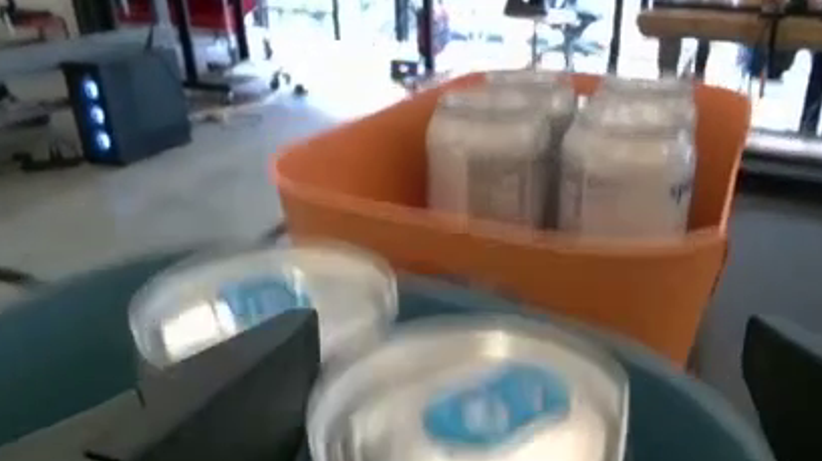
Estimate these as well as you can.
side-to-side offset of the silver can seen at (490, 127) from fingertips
left by 4 millimeters
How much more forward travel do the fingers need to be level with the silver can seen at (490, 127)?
222 millimeters
